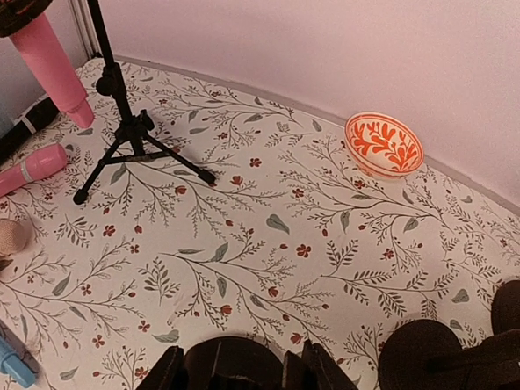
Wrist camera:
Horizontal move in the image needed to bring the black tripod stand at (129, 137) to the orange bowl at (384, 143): right.
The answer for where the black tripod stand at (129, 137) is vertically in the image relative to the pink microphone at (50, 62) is down.
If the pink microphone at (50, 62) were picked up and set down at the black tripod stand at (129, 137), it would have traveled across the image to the right.
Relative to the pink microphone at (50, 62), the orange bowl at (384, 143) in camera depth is farther.
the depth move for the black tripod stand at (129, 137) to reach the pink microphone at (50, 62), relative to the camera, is closer
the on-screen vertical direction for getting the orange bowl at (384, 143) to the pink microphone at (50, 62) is up
